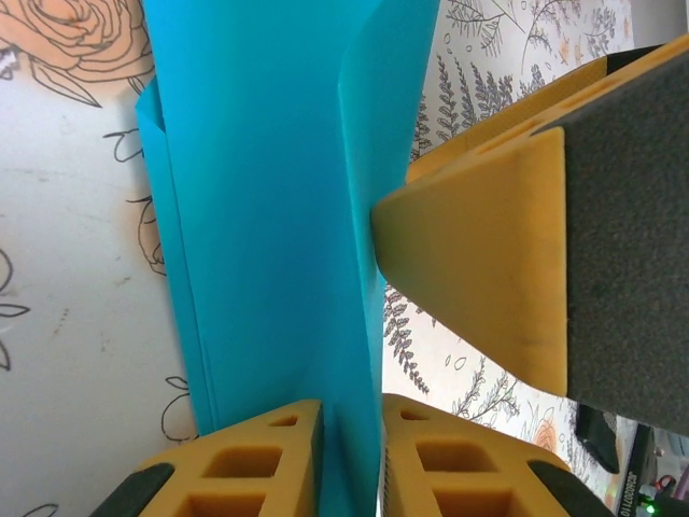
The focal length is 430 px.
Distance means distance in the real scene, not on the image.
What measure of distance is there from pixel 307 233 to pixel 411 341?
0.189 feet

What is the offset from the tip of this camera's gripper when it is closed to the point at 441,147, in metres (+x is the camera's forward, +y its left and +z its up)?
(0.034, -0.029, 0.068)

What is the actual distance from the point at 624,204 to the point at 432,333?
0.10 metres

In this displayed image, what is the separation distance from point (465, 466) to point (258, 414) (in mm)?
42

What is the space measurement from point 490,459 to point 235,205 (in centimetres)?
6.4

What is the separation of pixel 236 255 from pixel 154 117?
29mm

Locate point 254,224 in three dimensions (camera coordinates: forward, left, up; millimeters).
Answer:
(88, 18, 7)

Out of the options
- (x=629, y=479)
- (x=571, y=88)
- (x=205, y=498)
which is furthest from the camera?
(x=629, y=479)

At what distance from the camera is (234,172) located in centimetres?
8.4

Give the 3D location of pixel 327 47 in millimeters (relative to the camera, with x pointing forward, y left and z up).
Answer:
(92, 3, 46)

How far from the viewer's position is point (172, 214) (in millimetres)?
76

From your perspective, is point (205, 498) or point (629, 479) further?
point (629, 479)

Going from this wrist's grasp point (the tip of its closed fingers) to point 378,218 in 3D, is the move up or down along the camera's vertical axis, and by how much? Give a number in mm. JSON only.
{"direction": "up", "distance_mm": 43}

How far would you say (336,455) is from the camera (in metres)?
0.09

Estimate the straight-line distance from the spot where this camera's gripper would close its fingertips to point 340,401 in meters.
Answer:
0.005

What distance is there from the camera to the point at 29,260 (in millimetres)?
62

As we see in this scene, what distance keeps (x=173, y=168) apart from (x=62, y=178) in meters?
0.02

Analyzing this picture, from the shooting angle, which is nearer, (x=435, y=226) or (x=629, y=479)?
(x=435, y=226)

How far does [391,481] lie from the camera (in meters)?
0.06

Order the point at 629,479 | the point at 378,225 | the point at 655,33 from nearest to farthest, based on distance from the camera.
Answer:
the point at 378,225
the point at 629,479
the point at 655,33

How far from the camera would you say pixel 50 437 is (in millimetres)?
64

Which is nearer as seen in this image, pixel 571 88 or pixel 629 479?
pixel 571 88

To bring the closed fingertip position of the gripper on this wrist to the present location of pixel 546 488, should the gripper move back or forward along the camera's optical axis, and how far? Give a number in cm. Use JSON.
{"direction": "back", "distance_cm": 3.7}

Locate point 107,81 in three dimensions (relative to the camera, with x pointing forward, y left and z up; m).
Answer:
(0.070, 0.039, 0.030)

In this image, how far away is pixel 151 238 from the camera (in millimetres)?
75

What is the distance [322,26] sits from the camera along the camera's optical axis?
91 millimetres

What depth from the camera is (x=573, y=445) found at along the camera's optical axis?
0.836 ft
